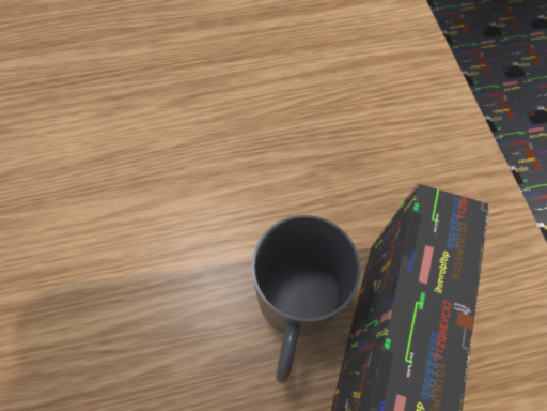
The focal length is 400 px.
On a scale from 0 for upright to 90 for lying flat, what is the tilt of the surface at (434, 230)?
around 90 deg
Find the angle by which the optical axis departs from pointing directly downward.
around 23 deg
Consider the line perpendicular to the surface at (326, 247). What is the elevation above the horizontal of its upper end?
around 0 deg
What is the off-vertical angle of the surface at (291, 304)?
around 90 deg
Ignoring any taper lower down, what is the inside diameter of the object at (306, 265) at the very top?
around 74 mm
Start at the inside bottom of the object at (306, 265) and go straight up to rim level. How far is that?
around 96 mm
